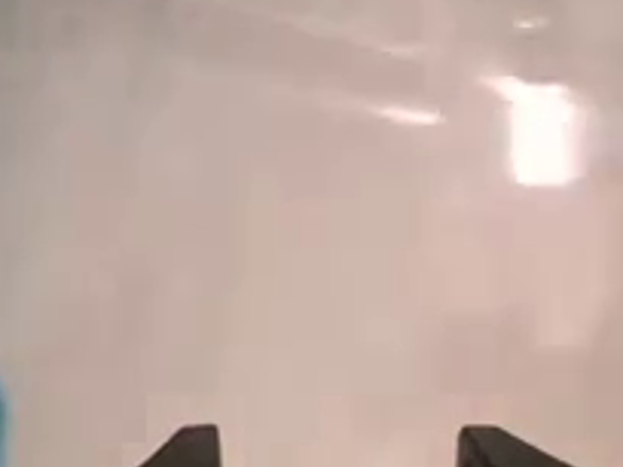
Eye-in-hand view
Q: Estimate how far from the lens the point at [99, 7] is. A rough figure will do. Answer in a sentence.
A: From where the picture was taken, the point at [99, 7] is about 19 cm away.
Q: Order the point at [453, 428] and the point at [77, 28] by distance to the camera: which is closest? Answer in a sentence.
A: Checking the point at [453, 428] against the point at [77, 28], the one with less depth is the point at [77, 28].
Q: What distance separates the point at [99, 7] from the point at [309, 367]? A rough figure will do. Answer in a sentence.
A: A string stretched from the point at [99, 7] to the point at [309, 367] would measure 8 cm.
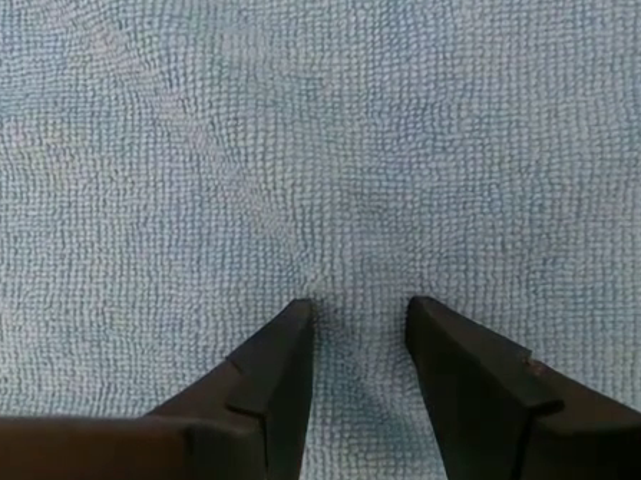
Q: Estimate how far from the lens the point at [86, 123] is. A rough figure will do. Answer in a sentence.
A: From where the picture was taken, the point at [86, 123] is about 12 cm away.
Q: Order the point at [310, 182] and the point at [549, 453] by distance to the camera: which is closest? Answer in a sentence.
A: Checking the point at [310, 182] against the point at [549, 453], the one with less depth is the point at [549, 453].
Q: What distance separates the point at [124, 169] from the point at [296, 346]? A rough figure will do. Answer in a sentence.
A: A string stretched from the point at [124, 169] to the point at [296, 346] would measure 7 cm.
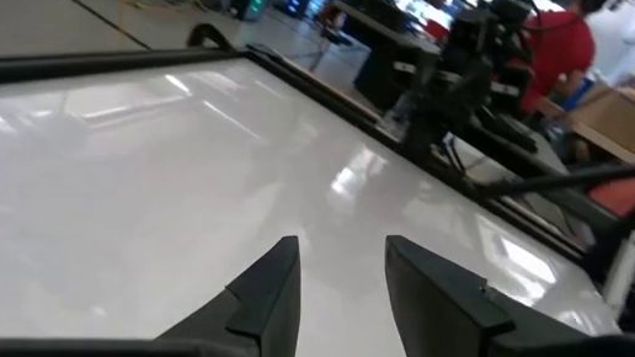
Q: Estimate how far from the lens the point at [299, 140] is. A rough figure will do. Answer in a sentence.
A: From where the picture was taken, the point at [299, 140] is about 54 cm away.
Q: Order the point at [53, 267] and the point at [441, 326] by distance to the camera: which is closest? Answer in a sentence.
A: Checking the point at [53, 267] against the point at [441, 326], the one with less depth is the point at [441, 326].
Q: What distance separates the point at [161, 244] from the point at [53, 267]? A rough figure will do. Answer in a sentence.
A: A string stretched from the point at [161, 244] to the point at [53, 267] would measure 7 cm.
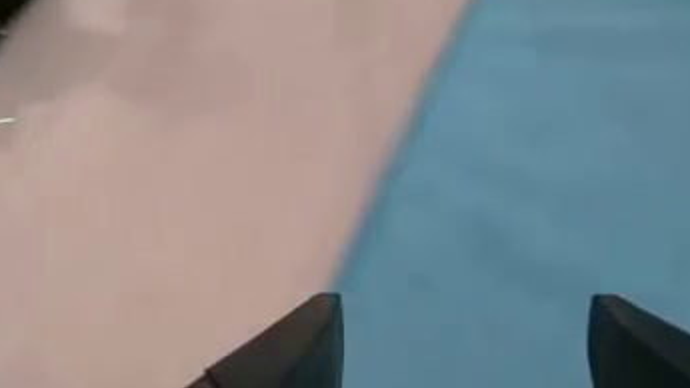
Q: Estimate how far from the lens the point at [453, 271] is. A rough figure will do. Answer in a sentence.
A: From where the picture was taken, the point at [453, 271] is about 21 cm away.
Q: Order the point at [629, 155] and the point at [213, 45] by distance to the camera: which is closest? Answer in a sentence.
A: Checking the point at [629, 155] against the point at [213, 45], the one with less depth is the point at [629, 155].
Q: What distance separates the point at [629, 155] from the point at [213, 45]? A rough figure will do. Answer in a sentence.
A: A string stretched from the point at [629, 155] to the point at [213, 45] would measure 18 cm.
